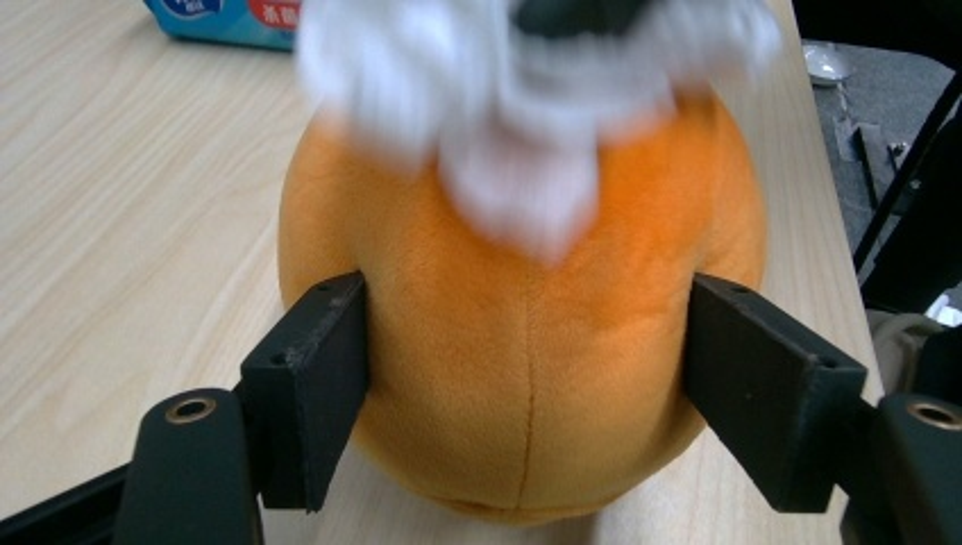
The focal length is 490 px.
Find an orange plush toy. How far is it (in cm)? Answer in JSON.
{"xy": [529, 412], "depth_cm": 7.5}
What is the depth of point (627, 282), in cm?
7.6
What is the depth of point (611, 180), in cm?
8.7
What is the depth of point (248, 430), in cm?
6.1
